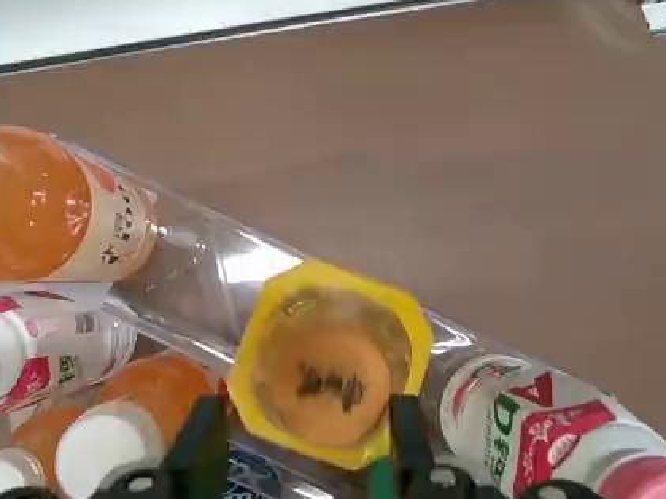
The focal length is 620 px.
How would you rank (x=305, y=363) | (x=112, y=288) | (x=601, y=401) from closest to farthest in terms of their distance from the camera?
(x=305, y=363), (x=601, y=401), (x=112, y=288)

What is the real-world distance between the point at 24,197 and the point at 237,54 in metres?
0.384

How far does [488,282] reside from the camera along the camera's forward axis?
1.842ft

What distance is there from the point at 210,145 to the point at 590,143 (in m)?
0.357

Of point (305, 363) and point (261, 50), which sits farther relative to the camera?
point (261, 50)

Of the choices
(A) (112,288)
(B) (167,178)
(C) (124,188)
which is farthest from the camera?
(B) (167,178)

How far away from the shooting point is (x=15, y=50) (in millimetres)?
574

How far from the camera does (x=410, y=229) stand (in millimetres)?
564

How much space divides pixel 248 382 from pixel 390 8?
0.486m

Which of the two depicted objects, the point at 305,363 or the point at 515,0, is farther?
the point at 515,0

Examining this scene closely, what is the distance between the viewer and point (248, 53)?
1.880 feet

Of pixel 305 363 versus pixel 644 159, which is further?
pixel 644 159

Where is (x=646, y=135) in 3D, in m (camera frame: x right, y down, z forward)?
(0.298, -0.108, 0.572)

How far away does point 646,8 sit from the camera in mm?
579

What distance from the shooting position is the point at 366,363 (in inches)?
7.38

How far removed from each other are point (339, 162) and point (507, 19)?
0.217 m

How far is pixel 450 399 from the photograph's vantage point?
0.346 meters

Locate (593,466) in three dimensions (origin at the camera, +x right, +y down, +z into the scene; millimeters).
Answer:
(83, 69, 199)

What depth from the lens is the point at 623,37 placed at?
0.578 metres

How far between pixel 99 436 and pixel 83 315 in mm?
122

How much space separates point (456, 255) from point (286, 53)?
24.8cm

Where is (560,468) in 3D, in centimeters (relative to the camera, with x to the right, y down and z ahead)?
(7.6, 7.3, 21.0)

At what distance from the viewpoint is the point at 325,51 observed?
0.574 meters
